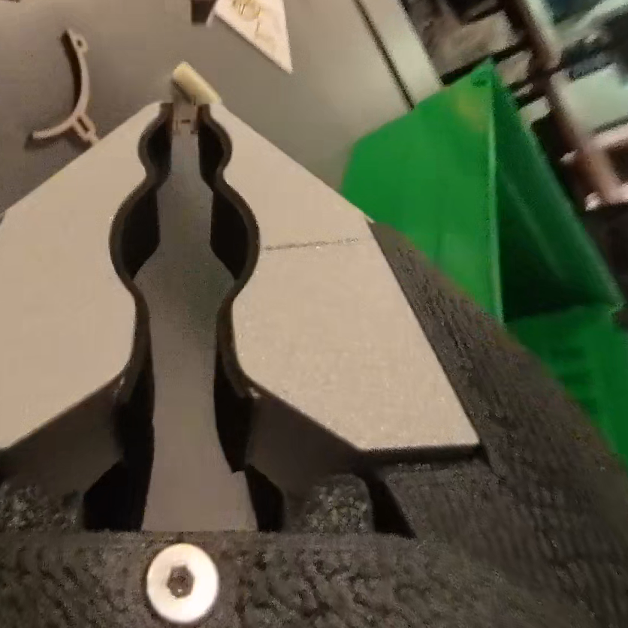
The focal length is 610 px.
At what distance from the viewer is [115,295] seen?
0.265 feet

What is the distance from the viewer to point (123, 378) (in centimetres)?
7.3

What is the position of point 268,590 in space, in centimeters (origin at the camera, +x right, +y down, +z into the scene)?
(-0.5, 2.2, 5.7)

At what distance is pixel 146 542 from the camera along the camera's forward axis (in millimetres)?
58

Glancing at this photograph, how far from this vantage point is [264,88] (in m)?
0.343

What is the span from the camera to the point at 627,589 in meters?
0.067

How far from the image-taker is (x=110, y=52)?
232 mm

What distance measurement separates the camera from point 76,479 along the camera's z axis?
73mm

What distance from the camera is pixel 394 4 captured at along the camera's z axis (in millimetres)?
669

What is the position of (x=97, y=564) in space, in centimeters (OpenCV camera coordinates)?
(-1.9, 2.1, 5.5)

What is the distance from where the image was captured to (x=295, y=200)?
101mm
